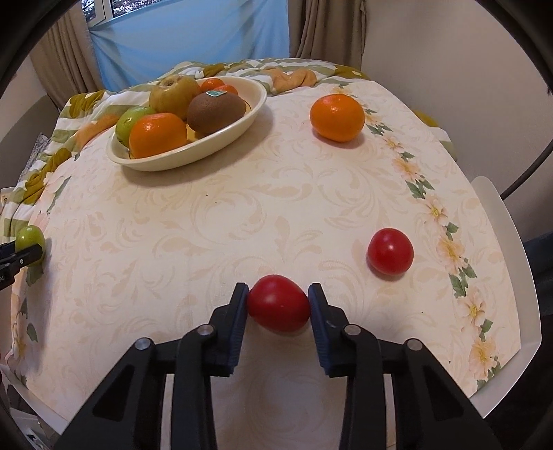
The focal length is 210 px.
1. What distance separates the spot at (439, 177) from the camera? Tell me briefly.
The spot at (439, 177) is at a depth of 17.9 cm.
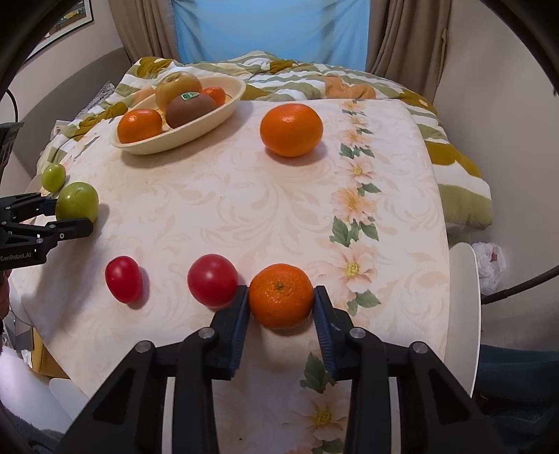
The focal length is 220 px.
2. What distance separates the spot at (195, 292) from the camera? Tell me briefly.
The spot at (195, 292) is at a depth of 11.6 cm.
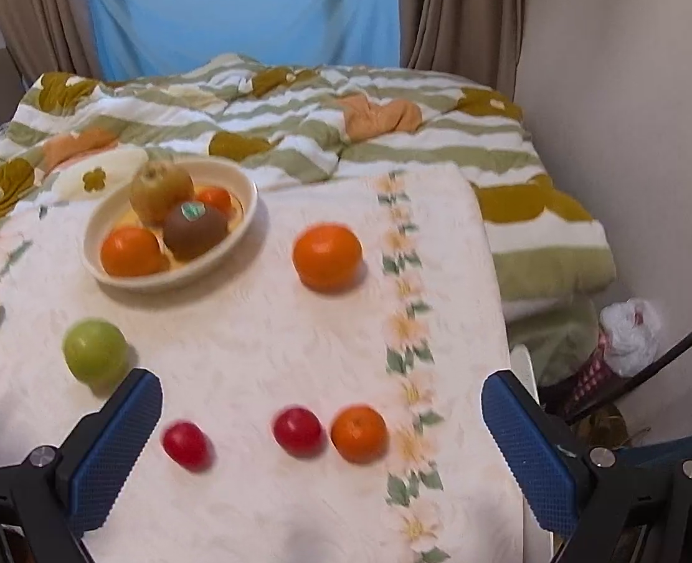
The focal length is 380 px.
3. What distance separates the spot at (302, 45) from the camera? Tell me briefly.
The spot at (302, 45) is at a depth of 133.6 cm.
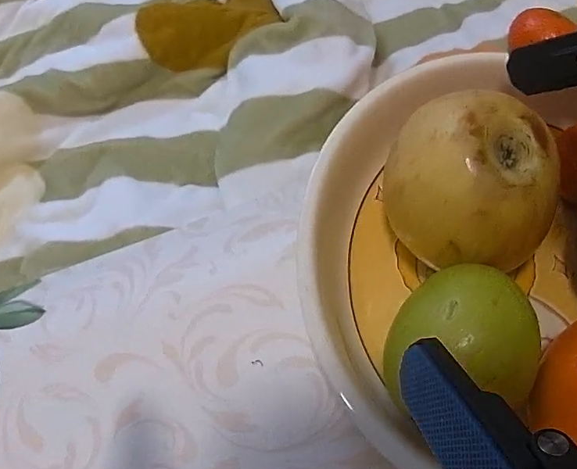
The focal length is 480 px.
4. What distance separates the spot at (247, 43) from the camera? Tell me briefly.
The spot at (247, 43) is at a depth of 47.7 cm.
